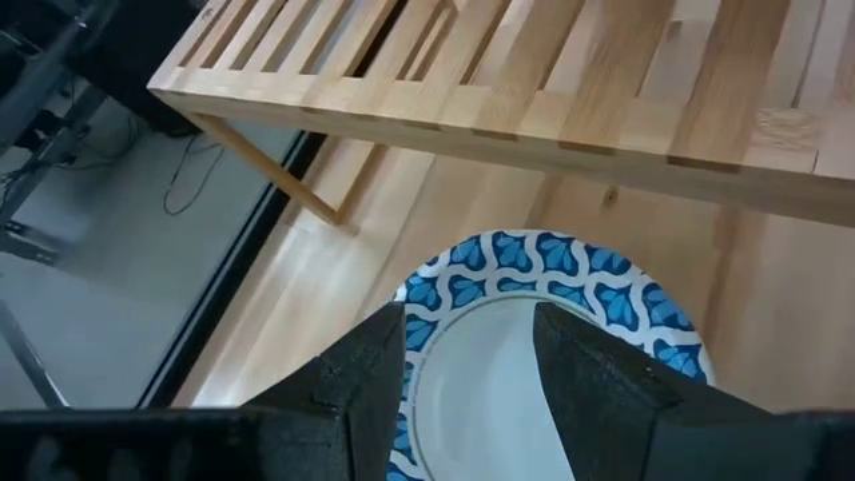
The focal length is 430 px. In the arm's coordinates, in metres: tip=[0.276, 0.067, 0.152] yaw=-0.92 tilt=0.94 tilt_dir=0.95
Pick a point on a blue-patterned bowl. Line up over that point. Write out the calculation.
Blue-patterned bowl: pixel (515, 267)
Where the gripper would land: (562, 417)
Gap right in the picture ≈ -0.011 m
Gap up in the picture ≈ 0.078 m
Picture right, in the arm's axes = (cos(yaw), sin(yaw)) = (cos(-0.92), sin(-0.92)) = (0.606, -0.796)
Picture up, in the arm's axes = (-sin(yaw), cos(yaw)) = (0.796, 0.606)
Move = gap right · picture right + gap up · picture up = -0.011 · (0.606, -0.796) + 0.078 · (0.796, 0.606) = (0.055, 0.056) m
Goal = tip + move = (0.276, 0.067) + (0.055, 0.056) = (0.331, 0.123) m
Distance to move = √(0.055² + 0.056²) = 0.078 m
Lined up before the move (within 0.02 m)? 0.078 ≥ 0.02, so no
